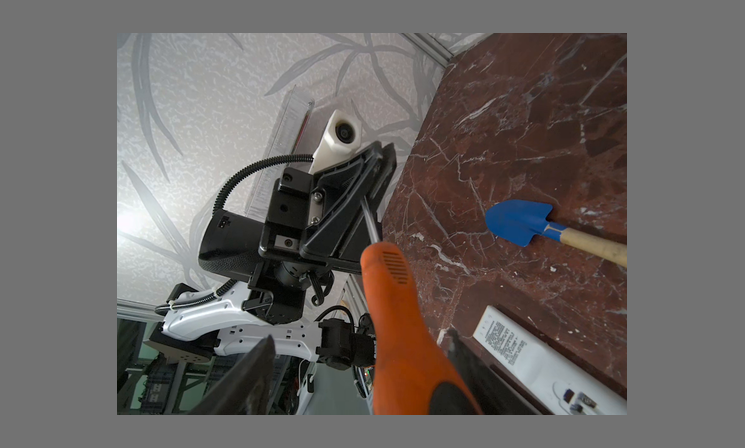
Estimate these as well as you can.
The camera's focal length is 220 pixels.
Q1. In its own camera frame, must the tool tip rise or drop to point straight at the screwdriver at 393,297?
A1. Up

